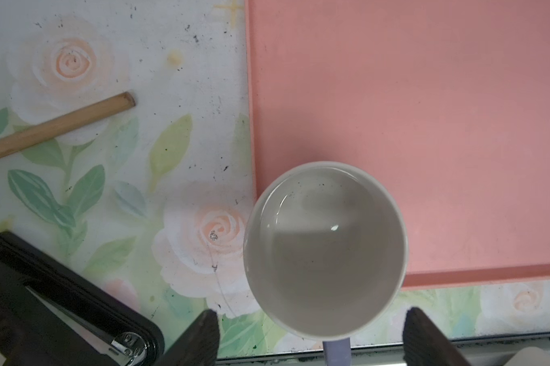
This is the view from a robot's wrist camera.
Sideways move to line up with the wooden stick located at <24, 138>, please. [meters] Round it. left: 0.22 metres
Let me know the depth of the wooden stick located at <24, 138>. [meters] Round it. 0.21 metres
